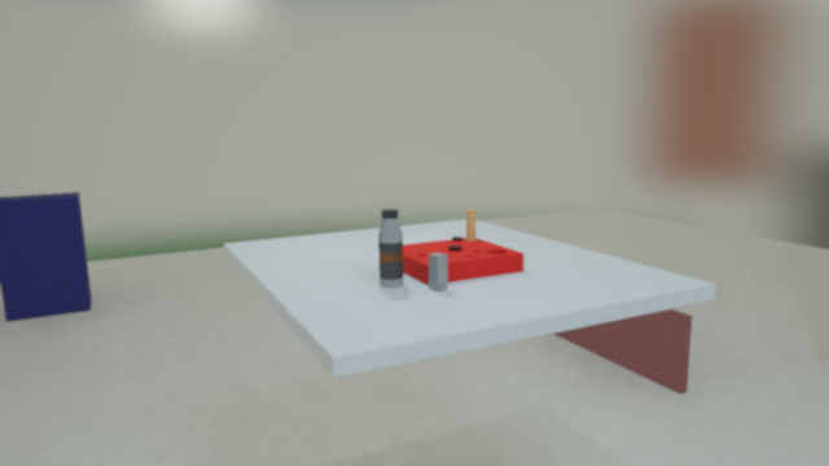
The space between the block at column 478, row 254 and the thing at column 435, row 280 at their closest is 1.7 cm.
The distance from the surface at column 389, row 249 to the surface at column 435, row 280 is 9.7 cm.
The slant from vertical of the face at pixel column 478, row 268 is 0°.
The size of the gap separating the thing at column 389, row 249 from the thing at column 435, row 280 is 5.1 cm.
